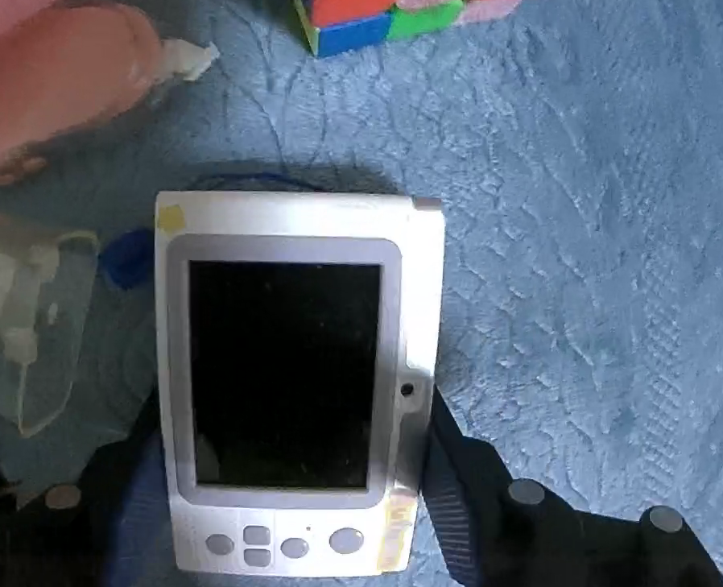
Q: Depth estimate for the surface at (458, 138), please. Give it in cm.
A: 10.3 centimetres
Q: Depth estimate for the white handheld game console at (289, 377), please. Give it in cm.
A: 8.7 centimetres
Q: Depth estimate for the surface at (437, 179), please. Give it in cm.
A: 10.4 centimetres
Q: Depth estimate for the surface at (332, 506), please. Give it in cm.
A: 9.3 centimetres
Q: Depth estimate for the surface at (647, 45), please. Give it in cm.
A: 10.7 centimetres
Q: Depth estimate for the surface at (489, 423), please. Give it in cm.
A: 11.2 centimetres
